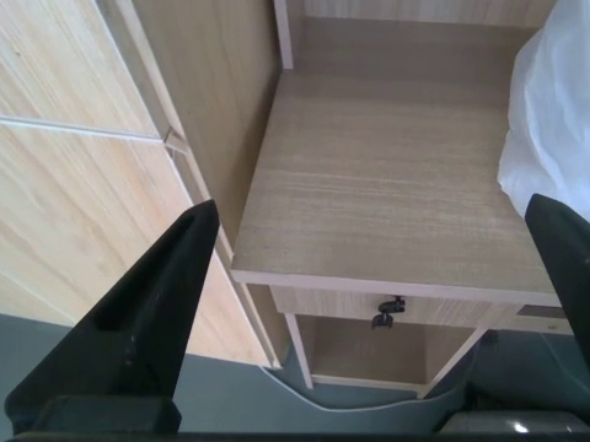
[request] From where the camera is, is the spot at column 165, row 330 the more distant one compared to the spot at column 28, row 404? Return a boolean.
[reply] true
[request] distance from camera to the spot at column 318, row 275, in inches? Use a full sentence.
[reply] From the lens, the spot at column 318, row 275 is about 15.0 inches away.
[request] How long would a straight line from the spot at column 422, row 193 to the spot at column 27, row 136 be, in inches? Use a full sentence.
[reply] Measured in 3D, the distance from the spot at column 422, row 193 to the spot at column 27, row 136 is 15.3 inches.
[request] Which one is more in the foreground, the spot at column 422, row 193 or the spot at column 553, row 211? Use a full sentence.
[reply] Between the spot at column 422, row 193 and the spot at column 553, row 211, the one that comes first in depth is the spot at column 553, row 211.
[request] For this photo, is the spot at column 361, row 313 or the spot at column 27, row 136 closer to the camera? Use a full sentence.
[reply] Looking at the spot at column 361, row 313 and the spot at column 27, row 136, the camera sits closer to the spot at column 27, row 136.
